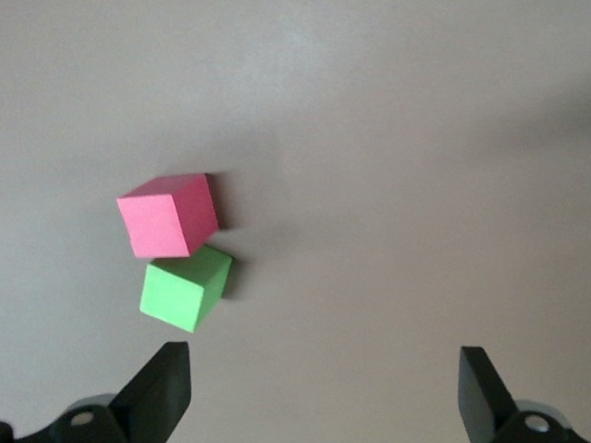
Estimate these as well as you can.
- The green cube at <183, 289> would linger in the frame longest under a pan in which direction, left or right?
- left
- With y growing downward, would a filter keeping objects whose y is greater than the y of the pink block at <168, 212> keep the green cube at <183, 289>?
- yes
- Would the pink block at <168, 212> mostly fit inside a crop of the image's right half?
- no
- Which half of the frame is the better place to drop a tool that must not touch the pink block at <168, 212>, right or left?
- right
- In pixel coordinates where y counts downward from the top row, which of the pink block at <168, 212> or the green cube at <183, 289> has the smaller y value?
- the pink block
